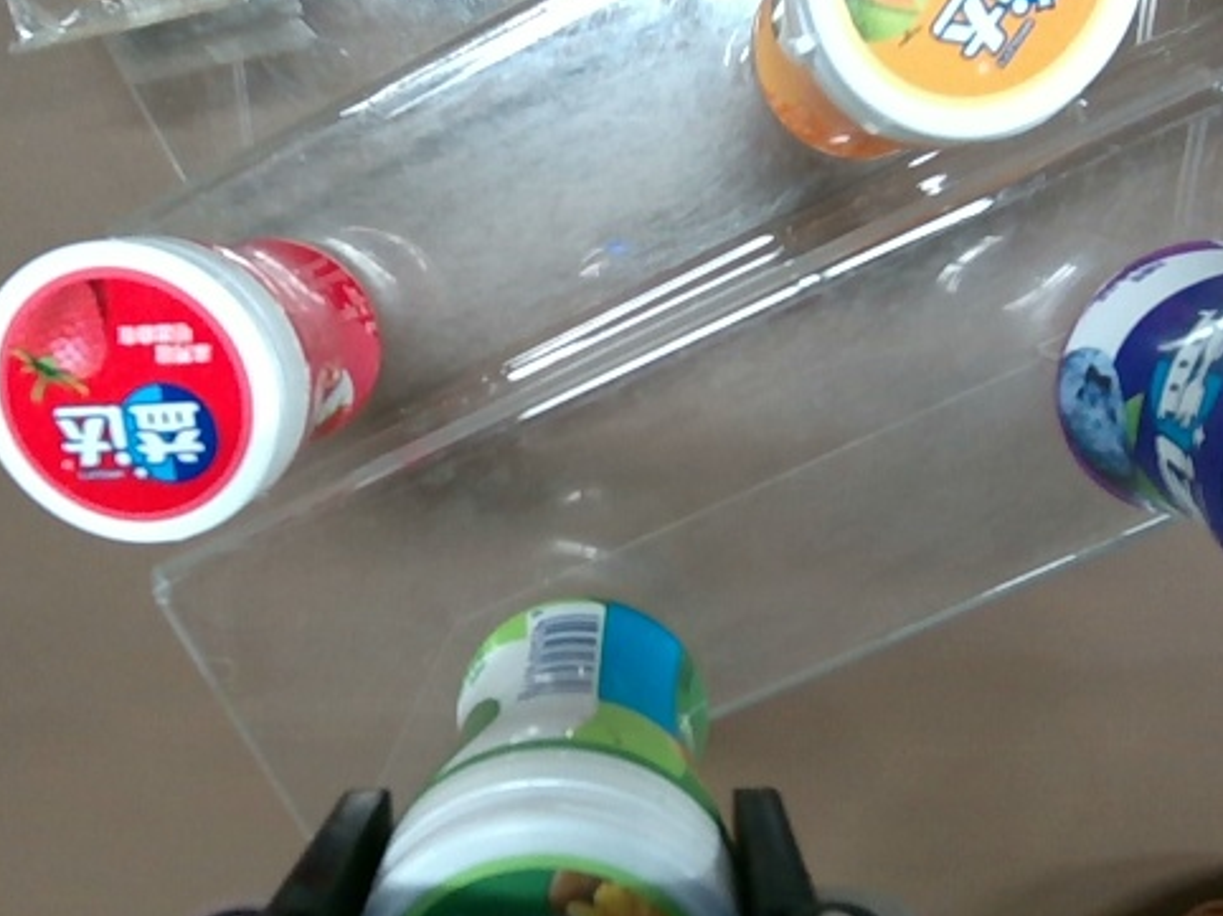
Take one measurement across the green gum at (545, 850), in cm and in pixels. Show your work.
True span ~ 4.4 cm
Edge pixels: (392, 850), (726, 850)
Span in the image = 726 - 392 = 334 px
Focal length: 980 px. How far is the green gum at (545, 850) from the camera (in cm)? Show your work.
Distance from the camera = focal length * true span / span in the image = 980 * 4.4 / 334 = 12.9 cm
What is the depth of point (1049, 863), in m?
0.38
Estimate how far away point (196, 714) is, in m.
0.37
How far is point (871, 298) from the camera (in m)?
0.19
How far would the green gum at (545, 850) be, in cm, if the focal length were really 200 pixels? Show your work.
Distance from the camera = focal length * true span / span in the image = 200 * 4.4 / 334 = 2.6 cm
